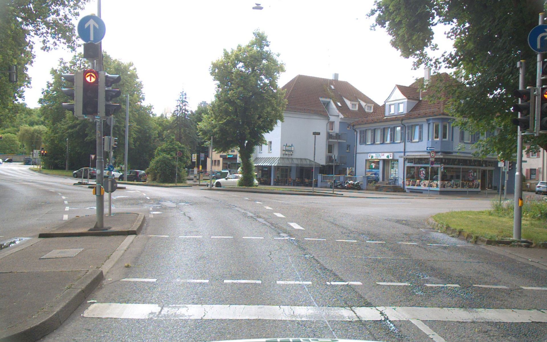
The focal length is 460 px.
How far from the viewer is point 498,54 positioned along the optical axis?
548 inches

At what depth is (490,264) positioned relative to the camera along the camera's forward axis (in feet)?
26.6

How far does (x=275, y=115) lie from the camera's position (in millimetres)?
34151

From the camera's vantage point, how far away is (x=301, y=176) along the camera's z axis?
6582 cm

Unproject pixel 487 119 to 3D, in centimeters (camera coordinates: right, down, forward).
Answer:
(649, -143, 1424)

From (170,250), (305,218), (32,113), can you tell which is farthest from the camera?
(32,113)

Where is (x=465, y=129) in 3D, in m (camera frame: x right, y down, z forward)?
(6.18, -1.23, 15.20)

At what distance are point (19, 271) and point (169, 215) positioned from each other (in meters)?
8.17

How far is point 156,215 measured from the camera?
48.8 ft

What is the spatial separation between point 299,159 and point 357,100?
12.4 meters

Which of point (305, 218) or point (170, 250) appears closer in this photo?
point (170, 250)

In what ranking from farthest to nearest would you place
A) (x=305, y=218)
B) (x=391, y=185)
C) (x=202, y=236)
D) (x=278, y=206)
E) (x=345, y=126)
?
1. (x=345, y=126)
2. (x=391, y=185)
3. (x=278, y=206)
4. (x=305, y=218)
5. (x=202, y=236)

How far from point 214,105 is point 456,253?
28.2 meters

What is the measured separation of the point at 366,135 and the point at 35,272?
49.5 meters

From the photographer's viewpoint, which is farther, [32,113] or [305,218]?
[32,113]

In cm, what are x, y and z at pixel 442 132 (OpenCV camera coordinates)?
(1554, -327, 4353)

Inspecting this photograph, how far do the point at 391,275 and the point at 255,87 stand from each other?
1215 inches

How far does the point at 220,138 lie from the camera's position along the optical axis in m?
37.7

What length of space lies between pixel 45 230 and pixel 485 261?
9.97 meters

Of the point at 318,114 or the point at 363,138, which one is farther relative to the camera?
the point at 318,114

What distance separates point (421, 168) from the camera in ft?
149

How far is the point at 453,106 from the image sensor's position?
1597 cm

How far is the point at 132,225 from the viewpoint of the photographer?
11120mm
